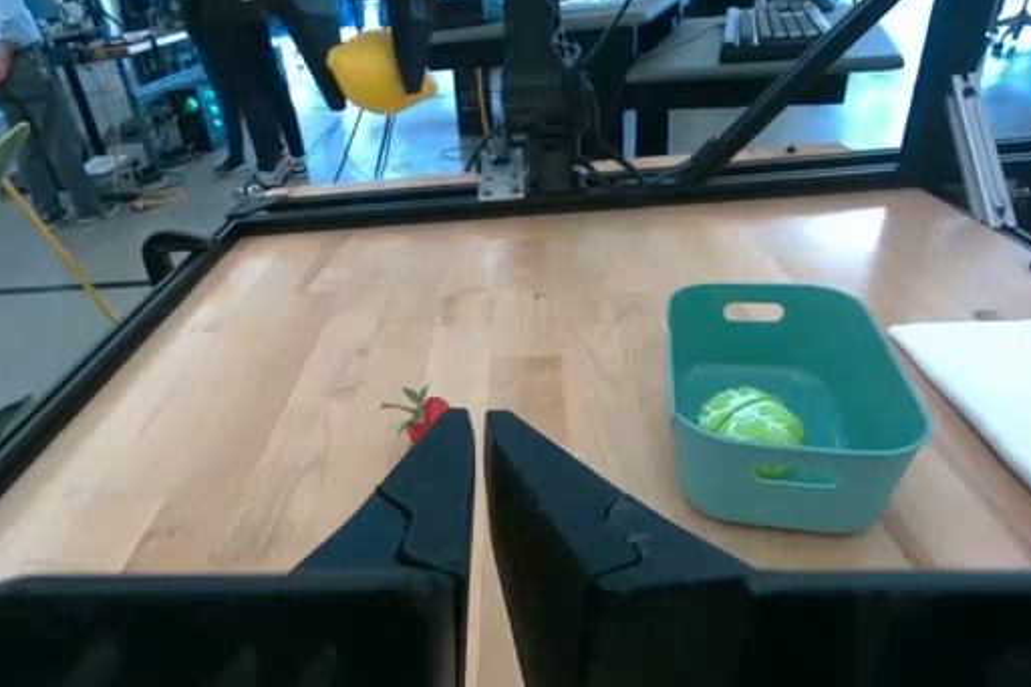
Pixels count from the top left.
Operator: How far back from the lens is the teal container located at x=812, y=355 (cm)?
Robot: About 38.8 cm
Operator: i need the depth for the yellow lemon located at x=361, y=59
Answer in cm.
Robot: About 33.4 cm
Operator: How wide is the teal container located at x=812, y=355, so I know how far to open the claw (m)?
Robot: About 0.126 m
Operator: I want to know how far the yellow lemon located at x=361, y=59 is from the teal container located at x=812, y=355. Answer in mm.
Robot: About 311 mm
